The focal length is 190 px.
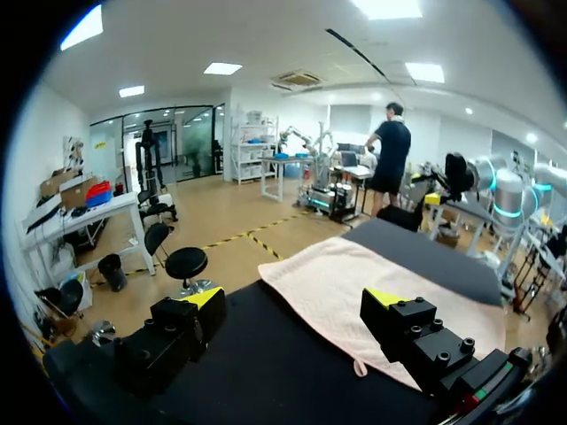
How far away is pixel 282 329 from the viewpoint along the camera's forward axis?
310 millimetres

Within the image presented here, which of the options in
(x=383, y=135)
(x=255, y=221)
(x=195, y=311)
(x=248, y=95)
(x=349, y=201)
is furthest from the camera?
(x=248, y=95)

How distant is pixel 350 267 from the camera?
482 mm

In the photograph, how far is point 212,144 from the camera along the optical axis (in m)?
4.44

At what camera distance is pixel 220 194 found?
11.218 ft

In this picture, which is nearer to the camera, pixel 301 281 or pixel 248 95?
pixel 301 281

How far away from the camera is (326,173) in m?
2.94

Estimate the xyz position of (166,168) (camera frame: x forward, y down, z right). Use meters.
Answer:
(3.948, -1.304, -3.184)

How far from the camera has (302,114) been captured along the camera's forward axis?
4209mm

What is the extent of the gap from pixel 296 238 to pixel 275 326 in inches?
70.34

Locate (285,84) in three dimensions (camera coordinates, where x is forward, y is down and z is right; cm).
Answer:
(311.0, -274.8, -10.2)

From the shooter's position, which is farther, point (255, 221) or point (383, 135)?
point (255, 221)

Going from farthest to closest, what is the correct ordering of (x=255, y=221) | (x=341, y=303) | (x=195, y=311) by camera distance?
1. (x=255, y=221)
2. (x=341, y=303)
3. (x=195, y=311)

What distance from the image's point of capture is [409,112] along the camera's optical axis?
10.468 ft

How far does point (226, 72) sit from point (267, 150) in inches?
85.02

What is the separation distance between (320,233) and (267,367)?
204.4 centimetres

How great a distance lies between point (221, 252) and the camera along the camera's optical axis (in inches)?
69.80

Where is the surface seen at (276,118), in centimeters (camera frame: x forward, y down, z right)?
(378.2, -227.5, -31.2)

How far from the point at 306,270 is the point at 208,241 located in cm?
176.7

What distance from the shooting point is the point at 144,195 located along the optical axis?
6.108 ft

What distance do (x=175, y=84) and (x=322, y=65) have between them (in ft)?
9.15

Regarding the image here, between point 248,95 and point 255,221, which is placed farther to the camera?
point 248,95

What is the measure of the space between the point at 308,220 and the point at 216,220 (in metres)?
1.26
